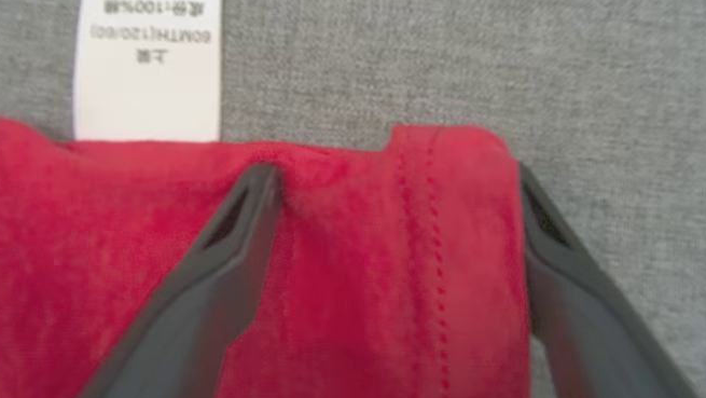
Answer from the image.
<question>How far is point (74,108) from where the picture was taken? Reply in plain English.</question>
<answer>The range from the camera to point (74,108) is 9.9 centimeters.</answer>
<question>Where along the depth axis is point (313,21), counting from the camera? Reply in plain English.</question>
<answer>In camera coordinates, point (313,21) has a depth of 9.8 centimeters.</answer>
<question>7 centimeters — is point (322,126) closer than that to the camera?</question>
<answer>no</answer>
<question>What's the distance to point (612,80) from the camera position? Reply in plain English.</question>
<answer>The camera sees point (612,80) at a depth of 9.7 centimeters.</answer>
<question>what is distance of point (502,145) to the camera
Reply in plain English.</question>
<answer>The range from the camera to point (502,145) is 9.4 centimeters.</answer>
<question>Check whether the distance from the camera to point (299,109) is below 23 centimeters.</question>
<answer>yes</answer>
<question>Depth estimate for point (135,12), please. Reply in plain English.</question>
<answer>Relative to the camera, point (135,12) sits at a depth of 9.8 centimeters.</answer>
